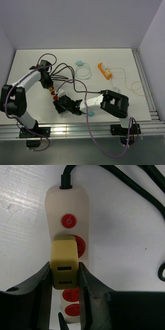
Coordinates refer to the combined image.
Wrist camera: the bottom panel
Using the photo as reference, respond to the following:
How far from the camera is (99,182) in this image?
147 mm

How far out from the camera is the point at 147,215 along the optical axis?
17.9cm

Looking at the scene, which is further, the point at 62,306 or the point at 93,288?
the point at 62,306

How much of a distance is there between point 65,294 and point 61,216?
0.126 metres

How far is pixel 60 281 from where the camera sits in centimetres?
13.2

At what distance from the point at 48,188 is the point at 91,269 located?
137 millimetres

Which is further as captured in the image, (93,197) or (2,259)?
(2,259)

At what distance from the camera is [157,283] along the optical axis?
267mm

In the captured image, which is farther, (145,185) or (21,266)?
(21,266)

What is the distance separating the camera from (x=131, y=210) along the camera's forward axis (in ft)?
0.563

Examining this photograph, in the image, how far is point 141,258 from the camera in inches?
8.73

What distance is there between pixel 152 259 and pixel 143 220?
7.6cm

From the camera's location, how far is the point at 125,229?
7.36 inches

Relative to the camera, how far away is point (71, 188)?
5.08 inches

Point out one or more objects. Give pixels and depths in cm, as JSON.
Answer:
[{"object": "yellow plug", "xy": [64, 259], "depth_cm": 12.5}, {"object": "cream power strip", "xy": [69, 209], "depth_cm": 13.4}]

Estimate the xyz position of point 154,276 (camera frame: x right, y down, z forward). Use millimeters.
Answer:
(131, 54, 254)

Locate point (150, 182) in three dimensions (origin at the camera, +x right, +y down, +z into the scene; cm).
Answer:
(7.5, -7.3, 15.5)

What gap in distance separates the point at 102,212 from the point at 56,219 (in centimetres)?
6.1
